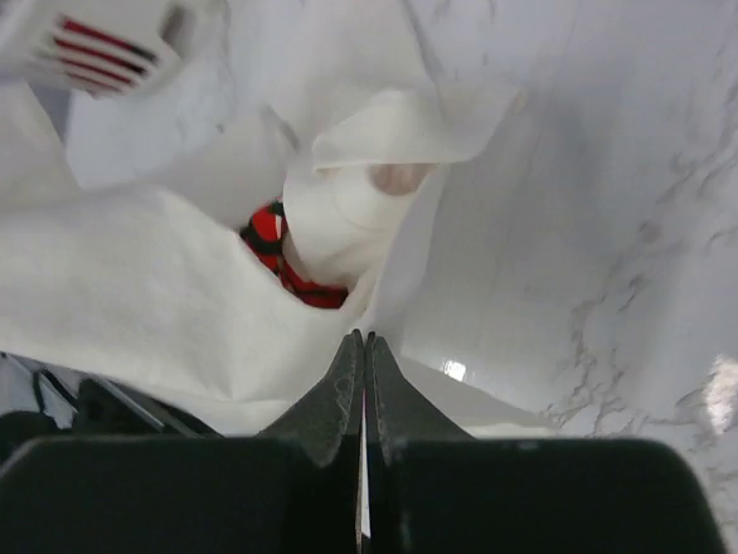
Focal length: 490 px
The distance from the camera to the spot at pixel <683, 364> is 28.0 cm.
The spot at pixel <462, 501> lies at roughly 3.1 cm from the camera.
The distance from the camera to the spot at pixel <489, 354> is 34.0 cm.
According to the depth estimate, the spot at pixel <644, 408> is 29.0 cm from the camera.
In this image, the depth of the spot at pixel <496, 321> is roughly 33.7 cm.
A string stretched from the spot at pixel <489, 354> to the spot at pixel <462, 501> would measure 32.0 cm.
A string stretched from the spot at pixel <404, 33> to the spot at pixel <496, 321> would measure 22.8 cm.
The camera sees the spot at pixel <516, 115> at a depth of 33.1 cm.
